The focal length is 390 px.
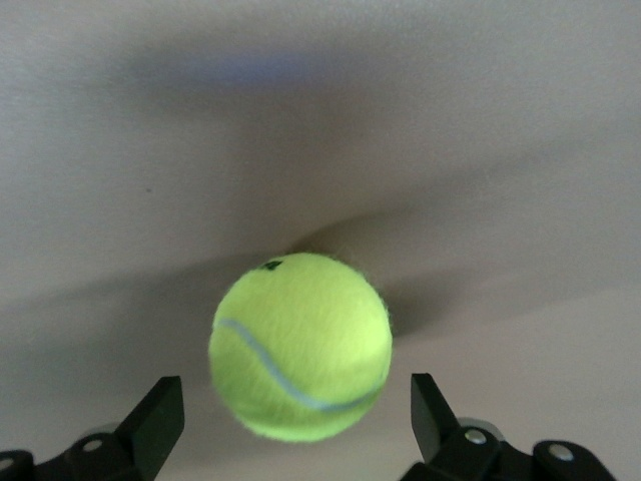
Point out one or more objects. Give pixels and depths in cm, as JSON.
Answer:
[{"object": "yellow-green tennis ball", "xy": [300, 341], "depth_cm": 12.2}]

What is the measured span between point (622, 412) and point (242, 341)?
8.87 inches

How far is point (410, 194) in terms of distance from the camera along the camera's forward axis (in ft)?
0.49

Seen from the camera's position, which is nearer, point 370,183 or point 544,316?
point 370,183

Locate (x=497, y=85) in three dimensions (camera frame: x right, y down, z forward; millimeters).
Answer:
(59, -53, 131)

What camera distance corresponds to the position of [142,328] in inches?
7.29

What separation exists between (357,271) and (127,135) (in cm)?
10.4

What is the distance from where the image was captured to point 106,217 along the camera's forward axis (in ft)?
0.51

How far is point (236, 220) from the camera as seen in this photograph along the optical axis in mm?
156

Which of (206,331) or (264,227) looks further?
(206,331)

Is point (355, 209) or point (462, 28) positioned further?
point (355, 209)

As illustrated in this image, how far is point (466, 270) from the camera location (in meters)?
0.17

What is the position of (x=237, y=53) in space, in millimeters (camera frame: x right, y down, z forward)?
(-28, -62, 126)

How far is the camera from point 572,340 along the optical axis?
19.0 cm

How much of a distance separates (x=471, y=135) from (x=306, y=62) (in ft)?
0.21

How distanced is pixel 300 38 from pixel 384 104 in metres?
0.04

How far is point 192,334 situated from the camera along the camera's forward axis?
187mm

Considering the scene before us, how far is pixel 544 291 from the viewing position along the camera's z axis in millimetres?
175
